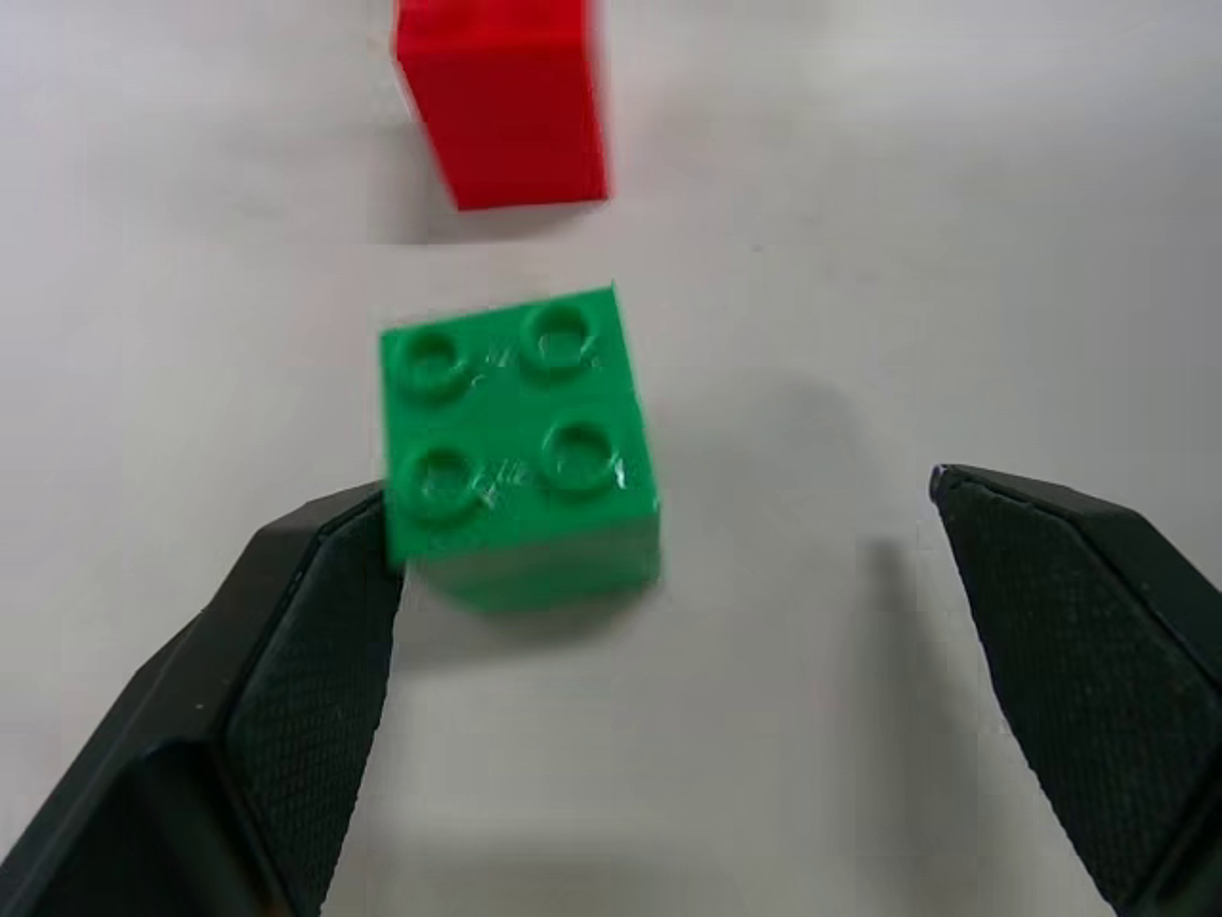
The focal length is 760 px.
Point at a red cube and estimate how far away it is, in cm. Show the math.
Pixel: (501, 98)
Edges: (413, 107), (600, 93)
Apparent span = √((600 - 413)² + (107 - 93)²) = 188 px
Physical span ≈ 3.0 cm
Depth = focal length · physical span / apparent span = 760 · 3.0 / 188 = 12.1 cm
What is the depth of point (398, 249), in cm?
13.6
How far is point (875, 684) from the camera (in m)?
0.11
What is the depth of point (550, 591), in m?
0.10
